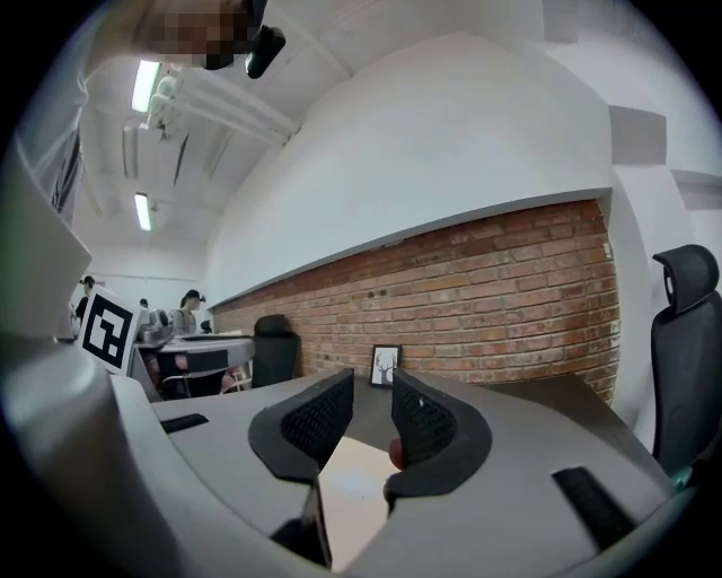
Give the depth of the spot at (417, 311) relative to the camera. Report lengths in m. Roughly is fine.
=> Approximately 0.74m
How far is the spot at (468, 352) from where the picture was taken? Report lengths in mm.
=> Approximately 611mm
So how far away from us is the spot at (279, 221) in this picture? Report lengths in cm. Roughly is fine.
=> Approximately 117cm
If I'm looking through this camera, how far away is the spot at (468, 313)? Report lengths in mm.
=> Approximately 622mm
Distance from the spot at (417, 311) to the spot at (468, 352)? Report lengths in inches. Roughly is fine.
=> Approximately 11in
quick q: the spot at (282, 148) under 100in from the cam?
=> Yes
